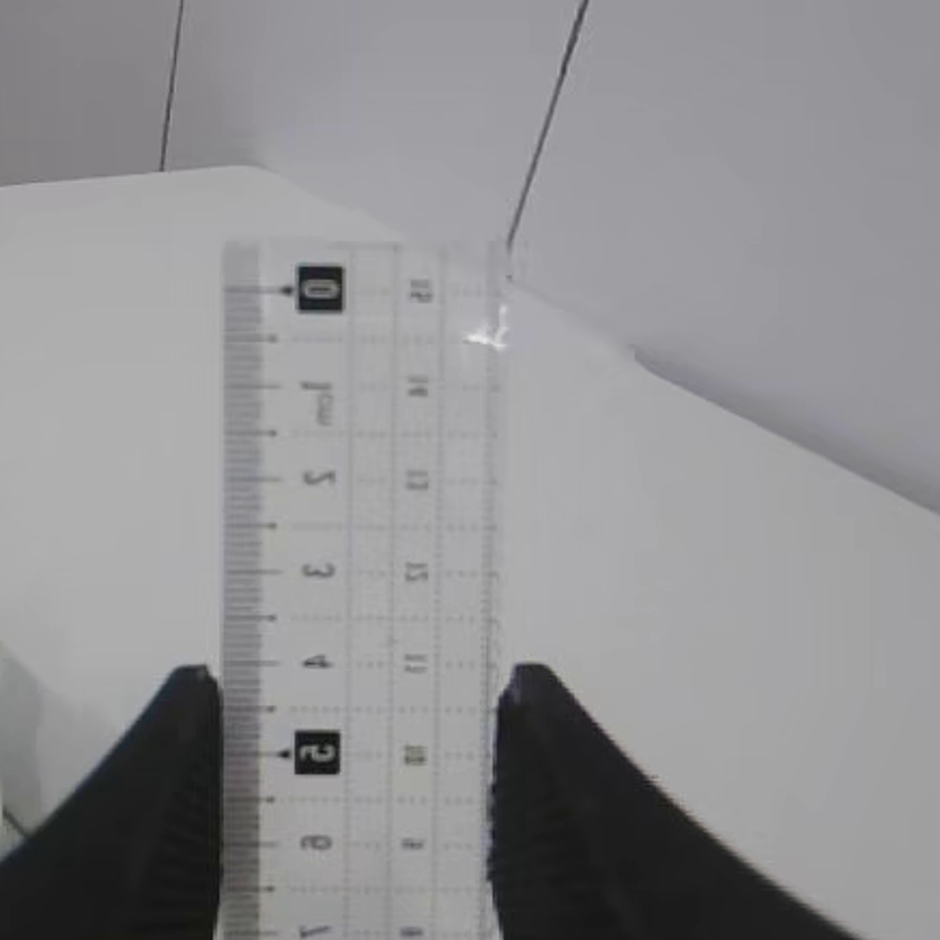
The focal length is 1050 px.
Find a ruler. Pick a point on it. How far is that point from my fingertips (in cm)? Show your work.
Where the fingertips would meet: pixel (354, 696), depth ≈ 12.1 cm
Ruler: pixel (362, 676), depth ≈ 12.4 cm
Forward = object depth − fingertip depth = 12.4 − 12.1 = 0.3 cm
Right of the fingertips ≈ 0.1 cm
Down from the fingertips ≈ -0.2 cm
Straight-line distance = √(forward² + right² + down²) = √(0.3² + 0.1² + (-0.2)²) = 0.4 cm
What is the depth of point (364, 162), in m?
0.92
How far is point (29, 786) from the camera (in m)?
0.35
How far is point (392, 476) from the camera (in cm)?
12.4
